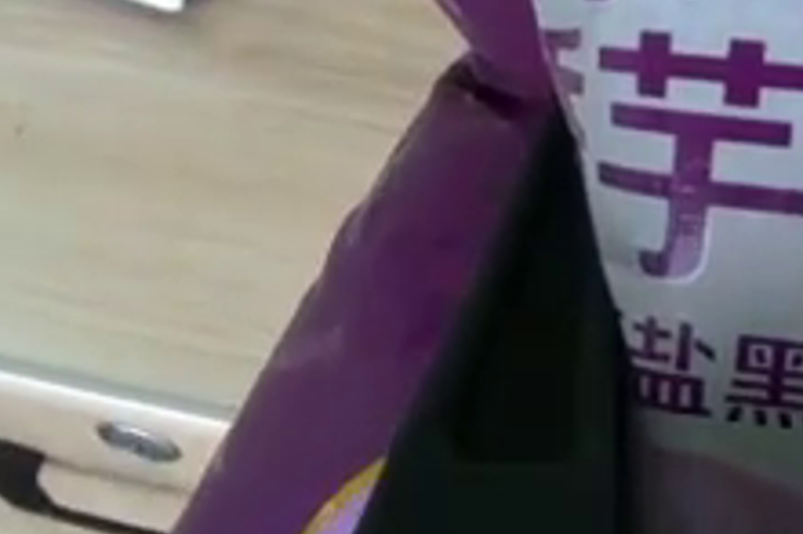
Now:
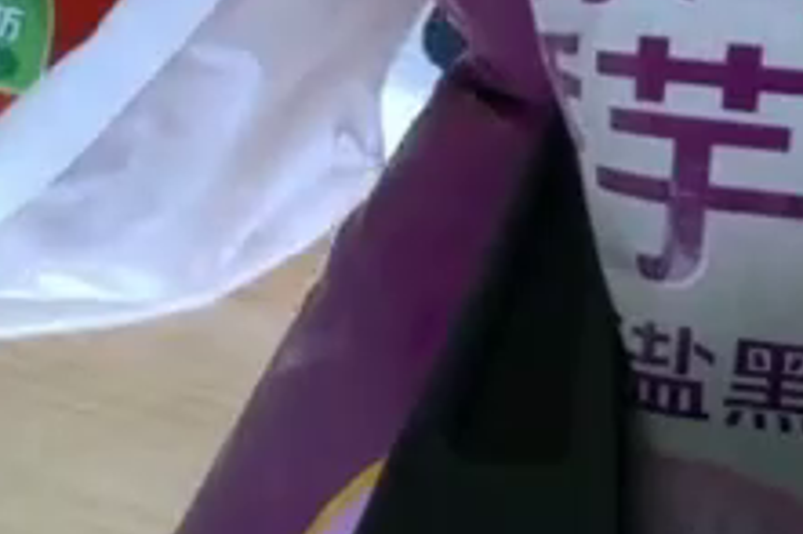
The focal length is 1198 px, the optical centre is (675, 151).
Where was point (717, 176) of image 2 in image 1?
moved
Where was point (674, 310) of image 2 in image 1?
moved
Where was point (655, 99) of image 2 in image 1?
moved
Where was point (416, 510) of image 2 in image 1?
on the gripper
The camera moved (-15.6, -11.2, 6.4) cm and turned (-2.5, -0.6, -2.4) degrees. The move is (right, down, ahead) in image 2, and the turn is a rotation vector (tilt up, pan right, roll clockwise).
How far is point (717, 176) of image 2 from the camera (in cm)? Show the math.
In image 1: it moved, so can't triangulate
Estimated depth ≈ 8.1 cm
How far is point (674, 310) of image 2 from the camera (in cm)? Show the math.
In image 1: it moved, so can't triangulate
Estimated depth ≈ 8.3 cm
